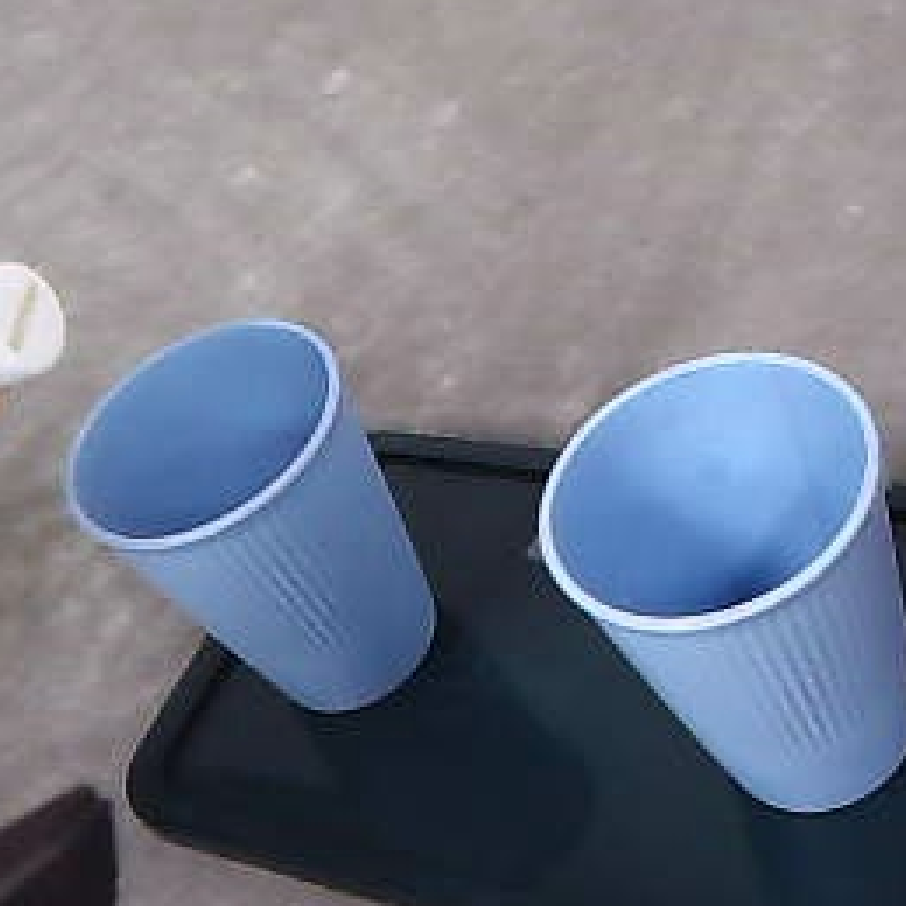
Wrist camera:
the blue cup at (x=222, y=466) aperture needed: 7.1 centimeters
the blue cup at (x=222, y=466) size along longest axis: 11.9 centimeters
